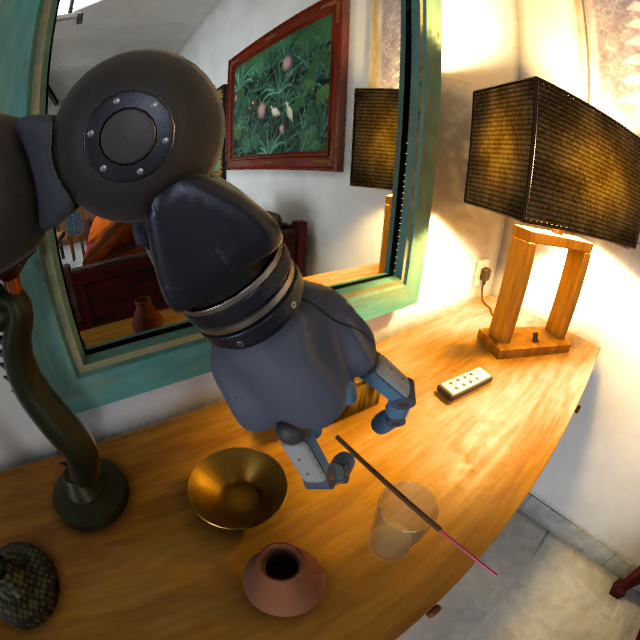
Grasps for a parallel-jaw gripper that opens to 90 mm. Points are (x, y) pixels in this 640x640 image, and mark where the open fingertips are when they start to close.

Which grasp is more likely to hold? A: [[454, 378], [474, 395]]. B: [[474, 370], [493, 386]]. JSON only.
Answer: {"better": "A", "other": "off_balance"}

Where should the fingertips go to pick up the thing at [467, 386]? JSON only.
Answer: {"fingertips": [[453, 375], [478, 395]]}

